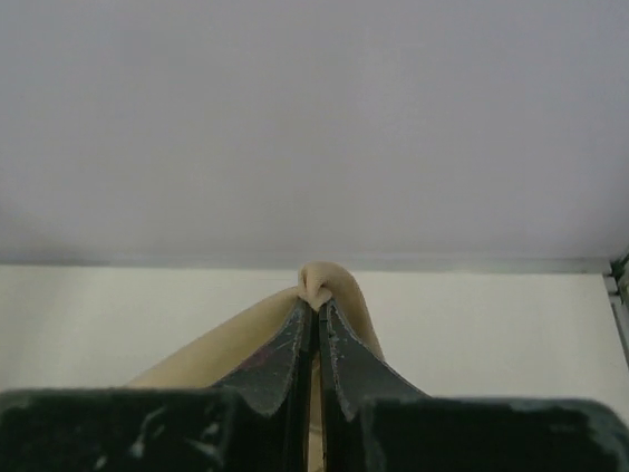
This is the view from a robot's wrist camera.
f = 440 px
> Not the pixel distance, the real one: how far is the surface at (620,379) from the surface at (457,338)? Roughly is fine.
193 millimetres
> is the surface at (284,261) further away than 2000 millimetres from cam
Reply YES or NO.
NO
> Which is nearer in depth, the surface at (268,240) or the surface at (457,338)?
The surface at (457,338)
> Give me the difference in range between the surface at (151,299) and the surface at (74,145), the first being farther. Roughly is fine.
139 millimetres
